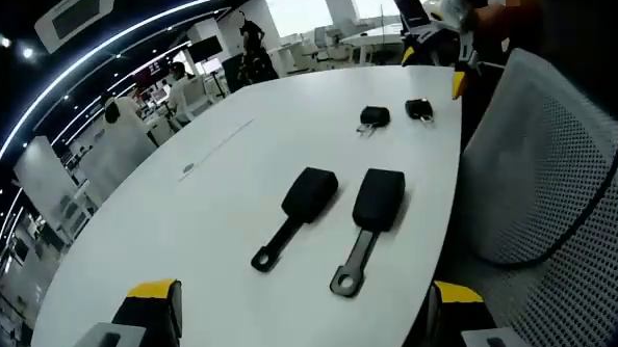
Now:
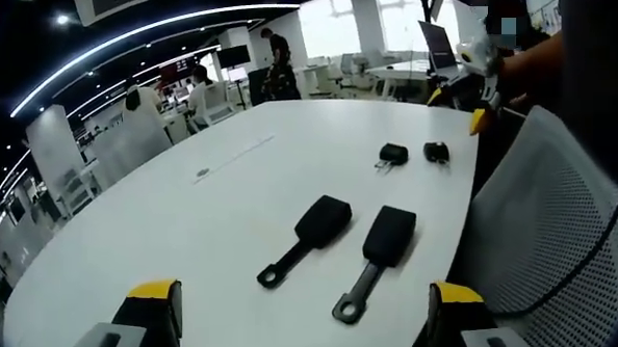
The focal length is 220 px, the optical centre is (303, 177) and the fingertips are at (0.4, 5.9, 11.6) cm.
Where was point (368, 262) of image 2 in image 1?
[361, 229]
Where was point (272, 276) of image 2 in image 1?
[265, 259]
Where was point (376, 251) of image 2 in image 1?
[367, 217]
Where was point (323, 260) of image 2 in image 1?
[314, 234]
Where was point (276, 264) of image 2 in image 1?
[268, 245]
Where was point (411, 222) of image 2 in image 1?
[400, 182]
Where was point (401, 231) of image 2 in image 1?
[390, 192]
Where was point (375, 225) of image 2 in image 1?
[362, 191]
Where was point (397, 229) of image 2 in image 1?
[385, 192]
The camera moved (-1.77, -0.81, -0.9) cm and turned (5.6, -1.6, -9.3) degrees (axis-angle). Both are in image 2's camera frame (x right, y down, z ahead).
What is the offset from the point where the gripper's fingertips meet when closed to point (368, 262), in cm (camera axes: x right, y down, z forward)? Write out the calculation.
Same point in image 1: (361, 229)
Lens distortion: too large to triangulate
Estimated depth ≈ 23.8 cm
Right of the camera ≈ 7.7 cm
Down from the camera ≈ 10.0 cm
Offset = (right, down, depth) - fingertips = (7.7, 10.0, 23.8) - (0.4, 5.9, 11.6) = (7.3, 4.1, 12.2) cm
Between the fingers? no
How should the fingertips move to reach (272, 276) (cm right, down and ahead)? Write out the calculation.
Same point in image 1: (265, 259)
Lens distortion: small
Without the rotation = (265, 259) rotated by (-5.6, 1.6, 9.3) degrees = (255, 277)
Shift in x = 255 - 272 = -17 px
Pixels from centre = 255 - 303 = -48 px
Depth = (focal length · move right - pixels from centre · move ahead) / shift = (220 · (-1.77) - (-48) · (-0.9)) / (-17) = (-389.4 - 43.2) / (-17) = -432.6 / (-17) = 25.4 cm
Right of the camera ≈ -3.9 cm
Down from the camera ≈ 12.5 cm
Offset = (right, down, depth) - fingertips = (-3.9, 12.5, 25.4) - (0.4, 5.9, 11.6) = (-4.3, 6.6, 13.8) cm
Between the fingers? no
